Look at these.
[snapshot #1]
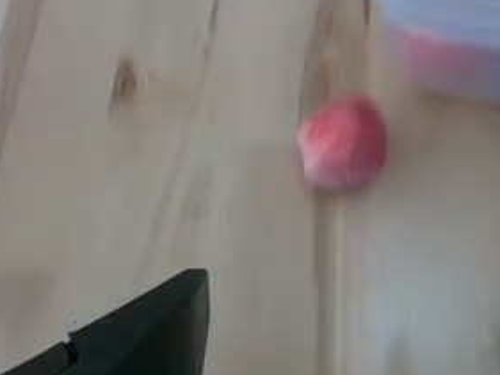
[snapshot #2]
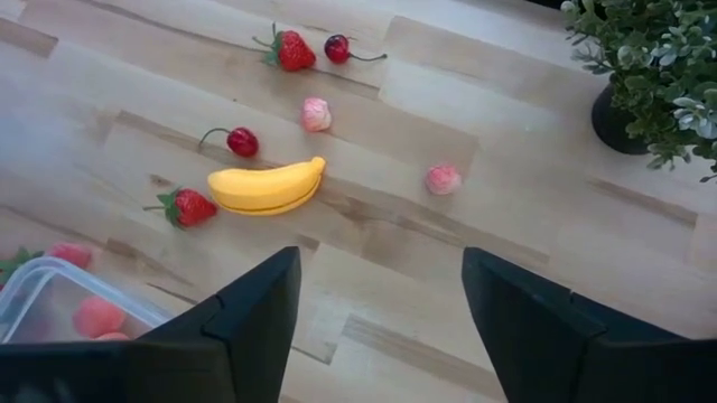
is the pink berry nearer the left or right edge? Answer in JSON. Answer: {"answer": "left"}
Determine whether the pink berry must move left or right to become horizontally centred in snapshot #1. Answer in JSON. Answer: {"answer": "left"}
